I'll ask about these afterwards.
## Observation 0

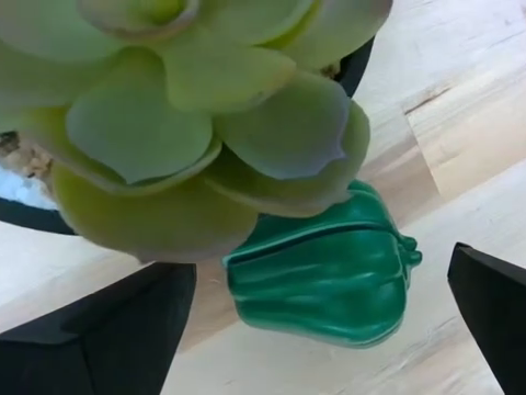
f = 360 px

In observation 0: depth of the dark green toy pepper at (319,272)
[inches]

3.7

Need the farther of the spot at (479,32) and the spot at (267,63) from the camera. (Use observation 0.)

spot at (479,32)

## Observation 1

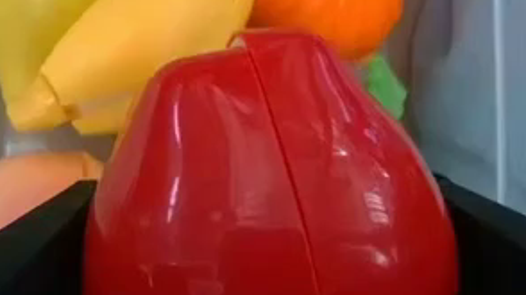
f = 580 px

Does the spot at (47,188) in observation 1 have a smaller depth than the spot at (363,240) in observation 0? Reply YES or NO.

NO

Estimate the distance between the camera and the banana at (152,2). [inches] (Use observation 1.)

5.2

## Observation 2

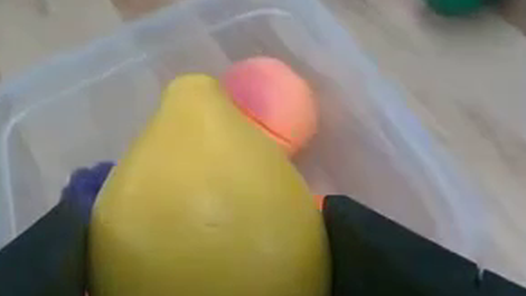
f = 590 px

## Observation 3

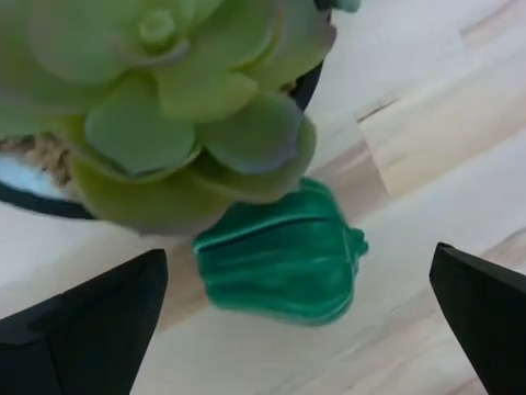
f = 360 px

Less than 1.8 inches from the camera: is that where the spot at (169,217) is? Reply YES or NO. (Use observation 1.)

NO

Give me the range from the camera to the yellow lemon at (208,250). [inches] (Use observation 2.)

3.4

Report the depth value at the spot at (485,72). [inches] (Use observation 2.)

12.4

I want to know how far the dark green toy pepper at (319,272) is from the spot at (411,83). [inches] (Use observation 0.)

3.2

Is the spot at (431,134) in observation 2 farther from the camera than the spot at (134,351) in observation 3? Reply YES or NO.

YES

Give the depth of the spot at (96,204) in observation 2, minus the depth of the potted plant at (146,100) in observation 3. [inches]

1.5

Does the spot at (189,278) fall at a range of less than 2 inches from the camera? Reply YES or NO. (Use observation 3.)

NO

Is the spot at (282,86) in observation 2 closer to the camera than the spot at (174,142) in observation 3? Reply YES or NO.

NO

